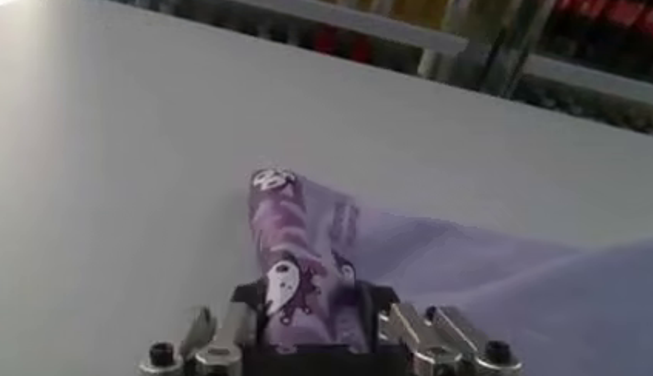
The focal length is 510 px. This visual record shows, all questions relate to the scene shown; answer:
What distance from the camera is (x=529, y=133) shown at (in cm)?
49.2

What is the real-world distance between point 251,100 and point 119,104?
0.335ft

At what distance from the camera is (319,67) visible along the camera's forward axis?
19.24 inches

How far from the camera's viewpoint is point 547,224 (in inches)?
14.33

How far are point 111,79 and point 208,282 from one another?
0.677ft

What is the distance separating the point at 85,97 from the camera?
13.07 inches

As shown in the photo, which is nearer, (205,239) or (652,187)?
(205,239)

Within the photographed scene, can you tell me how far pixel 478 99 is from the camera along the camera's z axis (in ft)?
1.739

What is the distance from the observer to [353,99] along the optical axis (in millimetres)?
449

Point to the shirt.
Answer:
(590, 316)

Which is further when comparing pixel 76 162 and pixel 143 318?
pixel 76 162

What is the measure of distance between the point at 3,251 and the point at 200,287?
8.8 cm

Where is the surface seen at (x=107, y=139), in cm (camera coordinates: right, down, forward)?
(-13.5, -3.0, 30.1)

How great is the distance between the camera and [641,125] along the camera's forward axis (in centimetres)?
136.2

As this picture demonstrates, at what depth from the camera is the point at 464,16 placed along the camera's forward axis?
1.025m

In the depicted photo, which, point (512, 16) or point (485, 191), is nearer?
point (485, 191)

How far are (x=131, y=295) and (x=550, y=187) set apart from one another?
328 millimetres

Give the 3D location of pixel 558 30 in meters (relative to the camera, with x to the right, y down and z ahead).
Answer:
(0.470, -0.322, 1.068)
